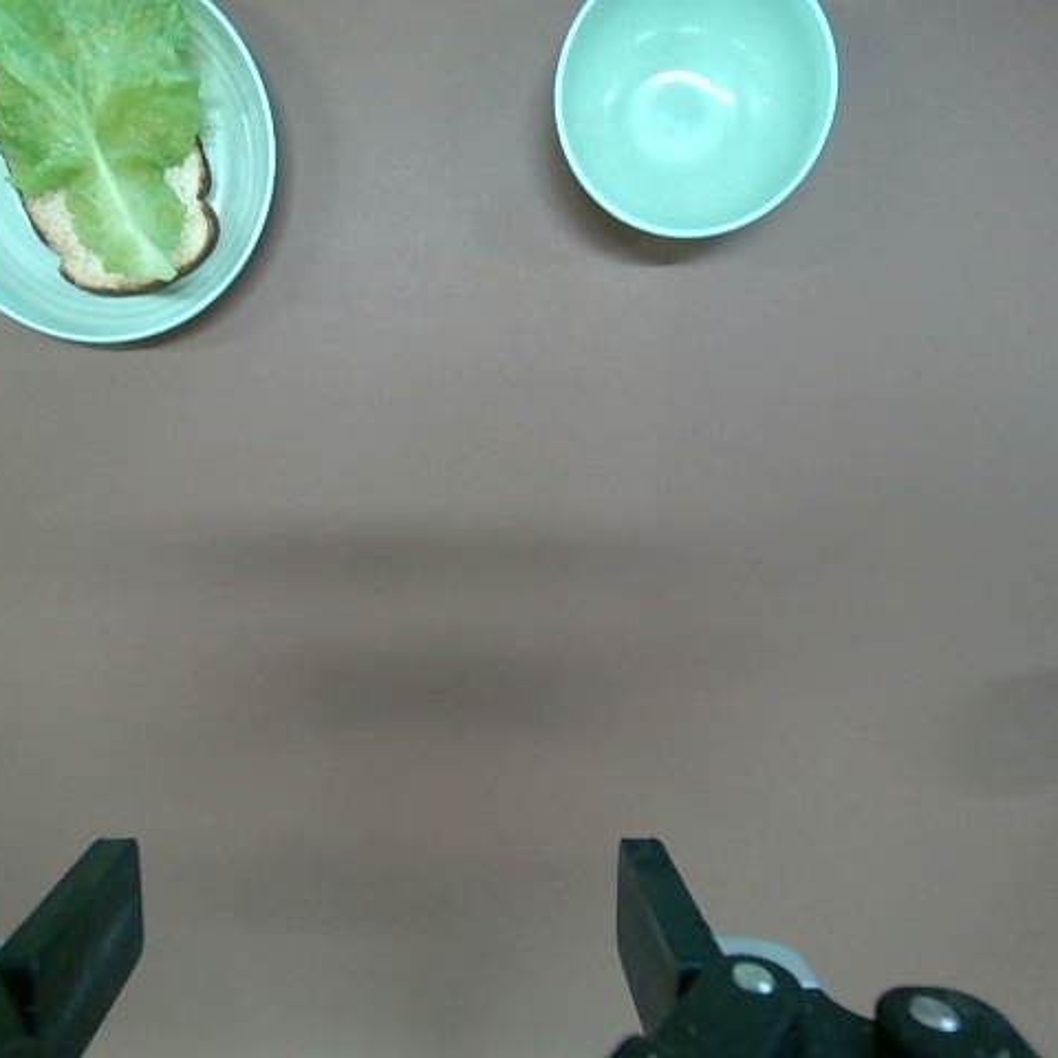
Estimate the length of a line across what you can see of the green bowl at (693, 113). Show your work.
Real size: about 13.4 cm
Opposite edges: (554, 120), (834, 120)
Size in pixels = 834 - 554 = 280 px
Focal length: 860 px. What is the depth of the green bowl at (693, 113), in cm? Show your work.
Depth = focal length * real size / size in pixels = 860 * 13.4 / 280 = 41.2 cm
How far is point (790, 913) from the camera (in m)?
0.549
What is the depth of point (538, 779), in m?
0.536
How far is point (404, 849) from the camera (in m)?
0.549
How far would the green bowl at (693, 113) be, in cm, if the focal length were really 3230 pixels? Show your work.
Depth = focal length * real size / size in pixels = 3230 * 13.4 / 280 = 154.6 cm
